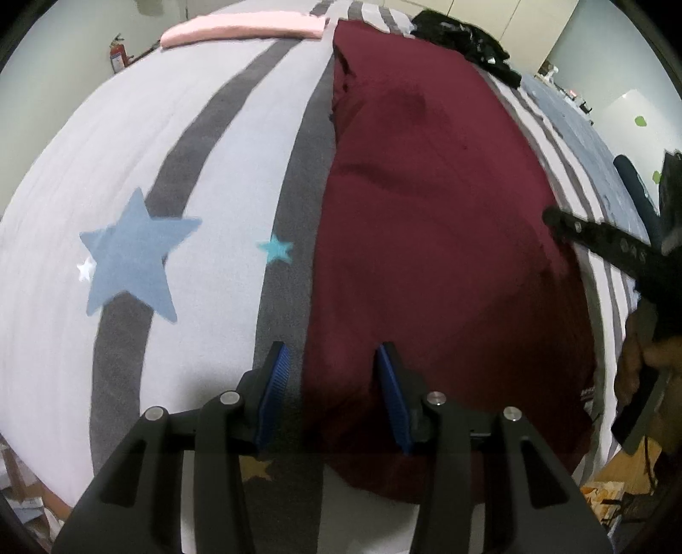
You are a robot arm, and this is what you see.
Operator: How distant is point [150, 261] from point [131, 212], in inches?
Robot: 2.0in
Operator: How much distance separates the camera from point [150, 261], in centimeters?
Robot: 13.4cm
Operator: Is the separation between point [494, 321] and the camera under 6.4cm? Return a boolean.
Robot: False
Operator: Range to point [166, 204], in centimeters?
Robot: 14.9cm
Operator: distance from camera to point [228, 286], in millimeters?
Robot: 136mm
